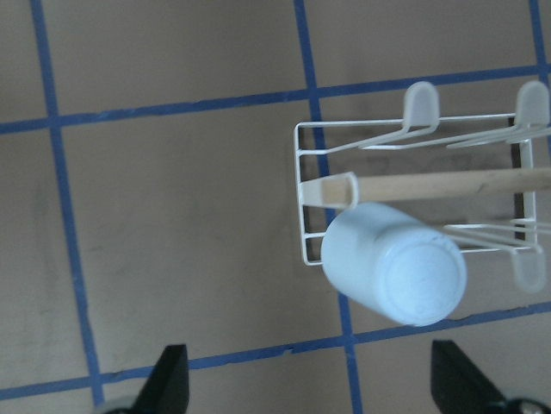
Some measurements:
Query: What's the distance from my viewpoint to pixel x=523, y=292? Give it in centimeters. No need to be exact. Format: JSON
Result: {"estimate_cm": 40}
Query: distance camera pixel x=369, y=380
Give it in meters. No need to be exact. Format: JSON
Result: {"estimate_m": 0.39}
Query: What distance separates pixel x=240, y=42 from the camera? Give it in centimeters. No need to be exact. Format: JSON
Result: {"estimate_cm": 37}
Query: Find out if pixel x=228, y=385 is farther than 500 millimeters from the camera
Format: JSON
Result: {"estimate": false}
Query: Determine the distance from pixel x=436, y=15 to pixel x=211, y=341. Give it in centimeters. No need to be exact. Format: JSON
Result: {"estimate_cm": 38}
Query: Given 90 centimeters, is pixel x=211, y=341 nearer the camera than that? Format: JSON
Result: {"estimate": true}
